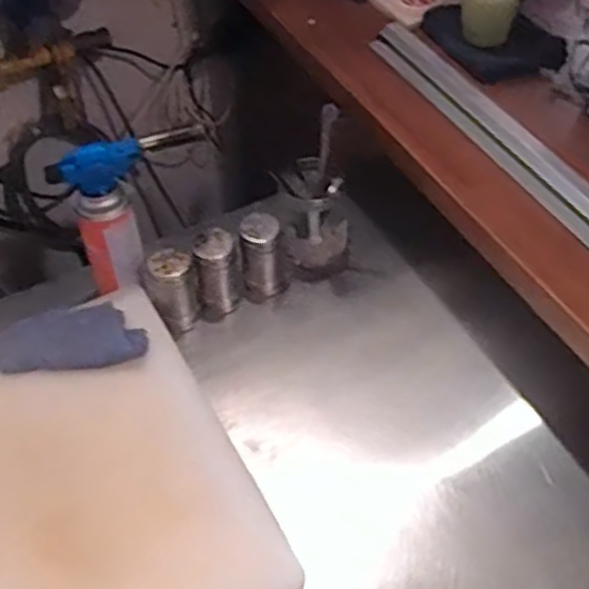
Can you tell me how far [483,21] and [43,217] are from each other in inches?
36.14

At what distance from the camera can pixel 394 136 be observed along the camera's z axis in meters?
0.872

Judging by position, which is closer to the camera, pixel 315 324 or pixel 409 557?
pixel 409 557

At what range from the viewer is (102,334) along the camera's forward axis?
0.845 m

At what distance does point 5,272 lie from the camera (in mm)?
1508

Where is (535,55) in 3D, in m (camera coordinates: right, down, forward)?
(0.297, -0.298, 0.942)

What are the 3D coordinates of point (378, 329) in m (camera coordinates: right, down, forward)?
(0.102, 0.041, 0.951)

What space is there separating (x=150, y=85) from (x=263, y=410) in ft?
2.353

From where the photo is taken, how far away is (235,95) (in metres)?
1.381

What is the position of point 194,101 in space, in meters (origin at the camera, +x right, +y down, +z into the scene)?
(-0.185, -0.357, 1.374)

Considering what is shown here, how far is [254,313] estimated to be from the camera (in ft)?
3.121

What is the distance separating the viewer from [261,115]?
1.403 m

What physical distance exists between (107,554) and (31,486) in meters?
0.104

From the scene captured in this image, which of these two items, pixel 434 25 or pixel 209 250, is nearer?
pixel 209 250

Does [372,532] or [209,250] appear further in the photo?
[209,250]

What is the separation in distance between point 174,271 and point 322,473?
0.276 m

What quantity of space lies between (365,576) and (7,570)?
32.9 cm

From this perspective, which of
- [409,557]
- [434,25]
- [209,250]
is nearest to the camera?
[409,557]

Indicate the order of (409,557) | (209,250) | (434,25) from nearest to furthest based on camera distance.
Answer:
(409,557)
(209,250)
(434,25)

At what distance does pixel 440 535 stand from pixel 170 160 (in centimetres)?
97.6

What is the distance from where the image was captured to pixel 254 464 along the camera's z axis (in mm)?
808

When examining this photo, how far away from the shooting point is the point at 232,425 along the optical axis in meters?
0.834

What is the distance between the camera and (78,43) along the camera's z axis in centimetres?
120.2
